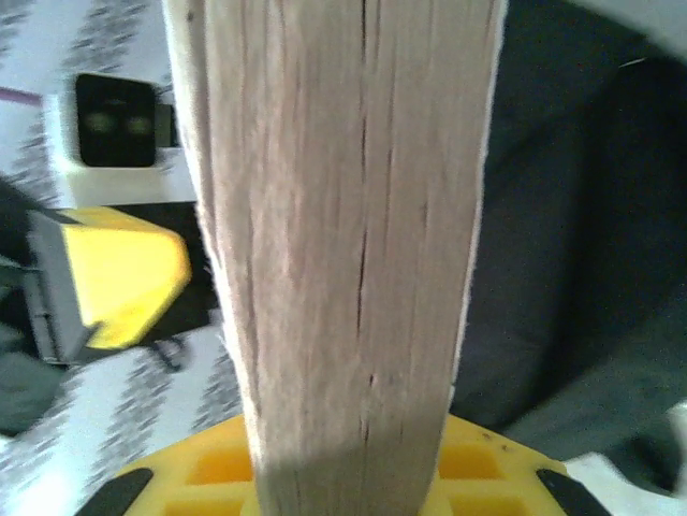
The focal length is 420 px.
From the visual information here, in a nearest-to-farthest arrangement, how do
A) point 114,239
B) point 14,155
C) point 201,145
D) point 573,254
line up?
point 201,145 < point 114,239 < point 573,254 < point 14,155

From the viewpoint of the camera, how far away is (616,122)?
29.2 cm

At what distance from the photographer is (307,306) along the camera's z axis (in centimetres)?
4.9

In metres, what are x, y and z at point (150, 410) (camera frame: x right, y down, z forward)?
(-0.338, 0.258, 0.734)

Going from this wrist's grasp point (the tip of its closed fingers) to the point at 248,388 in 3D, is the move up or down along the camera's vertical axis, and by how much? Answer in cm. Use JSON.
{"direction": "up", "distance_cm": 2.0}

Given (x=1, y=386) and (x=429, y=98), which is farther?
(x=1, y=386)

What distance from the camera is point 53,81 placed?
653 millimetres

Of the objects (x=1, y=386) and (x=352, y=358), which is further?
(x=1, y=386)

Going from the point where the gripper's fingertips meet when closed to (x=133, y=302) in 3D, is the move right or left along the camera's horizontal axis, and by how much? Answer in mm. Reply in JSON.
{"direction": "left", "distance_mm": 71}

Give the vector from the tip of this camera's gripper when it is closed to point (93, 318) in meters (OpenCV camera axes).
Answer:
(-0.084, -0.017, 0.046)

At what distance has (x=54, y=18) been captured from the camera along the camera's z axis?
653 mm

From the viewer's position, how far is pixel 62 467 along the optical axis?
66.8cm

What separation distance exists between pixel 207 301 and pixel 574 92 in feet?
1.011

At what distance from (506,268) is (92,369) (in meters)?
0.670

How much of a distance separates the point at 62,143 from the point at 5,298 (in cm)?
10.7

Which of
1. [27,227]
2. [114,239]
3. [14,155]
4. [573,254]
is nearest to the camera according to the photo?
[114,239]

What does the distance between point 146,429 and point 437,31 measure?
833mm

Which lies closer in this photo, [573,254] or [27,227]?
[27,227]

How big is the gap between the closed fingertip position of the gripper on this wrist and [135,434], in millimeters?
770

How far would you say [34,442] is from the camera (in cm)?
64.3

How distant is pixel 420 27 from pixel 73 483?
0.861 metres

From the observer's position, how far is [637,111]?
0.284 metres

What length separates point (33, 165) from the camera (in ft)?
2.112

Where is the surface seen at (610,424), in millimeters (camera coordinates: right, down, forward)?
(165, 100, 258)

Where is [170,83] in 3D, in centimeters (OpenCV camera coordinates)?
(-30.6, -31.5, 73.8)

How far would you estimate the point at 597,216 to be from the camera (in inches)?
11.11

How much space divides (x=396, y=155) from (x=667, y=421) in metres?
0.315
